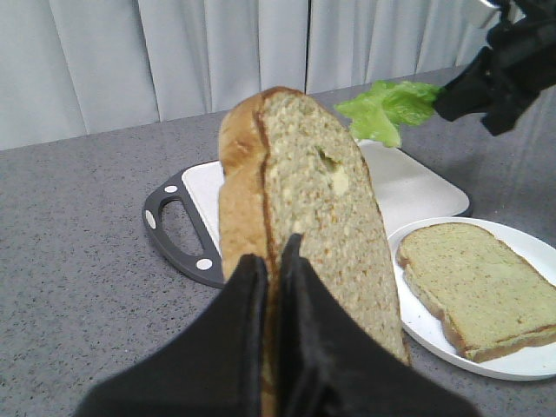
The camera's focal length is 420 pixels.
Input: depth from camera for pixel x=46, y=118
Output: 64.8cm.
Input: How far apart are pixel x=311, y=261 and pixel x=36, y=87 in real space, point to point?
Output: 62.7cm.
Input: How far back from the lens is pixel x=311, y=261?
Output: 13.6cm.
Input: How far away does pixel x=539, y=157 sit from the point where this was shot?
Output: 59.5cm.
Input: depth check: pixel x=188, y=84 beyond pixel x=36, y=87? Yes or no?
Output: Yes.
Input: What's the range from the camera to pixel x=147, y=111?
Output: 70.8cm.
